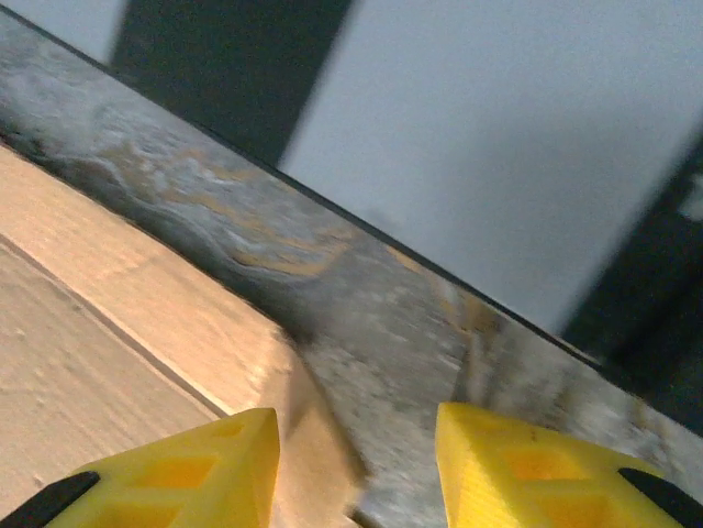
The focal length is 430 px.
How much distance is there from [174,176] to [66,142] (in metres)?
0.05

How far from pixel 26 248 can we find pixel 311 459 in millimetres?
124

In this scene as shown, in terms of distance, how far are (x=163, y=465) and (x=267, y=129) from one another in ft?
0.19

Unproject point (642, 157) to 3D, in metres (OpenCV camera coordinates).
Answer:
(0.030, -0.011, 0.044)

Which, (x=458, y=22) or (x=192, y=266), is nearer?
(x=458, y=22)

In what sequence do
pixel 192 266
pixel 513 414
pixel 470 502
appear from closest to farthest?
1. pixel 470 502
2. pixel 513 414
3. pixel 192 266

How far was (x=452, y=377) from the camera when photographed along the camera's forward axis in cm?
9.5

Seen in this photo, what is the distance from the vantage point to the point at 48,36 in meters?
0.08

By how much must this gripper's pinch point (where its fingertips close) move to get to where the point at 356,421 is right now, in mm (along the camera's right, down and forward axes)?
(0, 3, 12)

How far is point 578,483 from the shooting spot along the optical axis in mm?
60

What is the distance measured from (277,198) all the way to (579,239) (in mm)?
77

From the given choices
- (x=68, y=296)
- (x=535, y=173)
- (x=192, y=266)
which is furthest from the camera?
(x=68, y=296)

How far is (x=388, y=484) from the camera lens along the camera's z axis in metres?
0.10

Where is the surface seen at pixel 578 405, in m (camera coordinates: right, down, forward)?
(0.046, 0.028, 0.086)

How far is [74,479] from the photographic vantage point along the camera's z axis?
0.207ft

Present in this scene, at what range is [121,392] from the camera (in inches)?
5.38

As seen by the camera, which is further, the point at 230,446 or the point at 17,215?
the point at 17,215

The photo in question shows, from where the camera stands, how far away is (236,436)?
0.08 meters

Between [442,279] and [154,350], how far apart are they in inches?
3.54

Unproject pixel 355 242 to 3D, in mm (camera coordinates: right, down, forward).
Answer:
(1, -5, 101)

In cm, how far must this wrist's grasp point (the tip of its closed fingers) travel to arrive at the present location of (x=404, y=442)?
1.5

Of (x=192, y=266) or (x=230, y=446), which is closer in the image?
(x=230, y=446)

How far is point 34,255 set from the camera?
5.80 inches

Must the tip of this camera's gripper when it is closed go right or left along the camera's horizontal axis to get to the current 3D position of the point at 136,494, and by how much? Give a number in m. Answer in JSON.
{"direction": "left", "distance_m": 0.031}

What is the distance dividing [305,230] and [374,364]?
0.120 ft

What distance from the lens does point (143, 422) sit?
0.13 m

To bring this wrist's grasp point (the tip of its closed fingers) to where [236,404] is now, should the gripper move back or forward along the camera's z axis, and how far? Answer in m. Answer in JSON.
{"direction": "forward", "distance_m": 0.026}
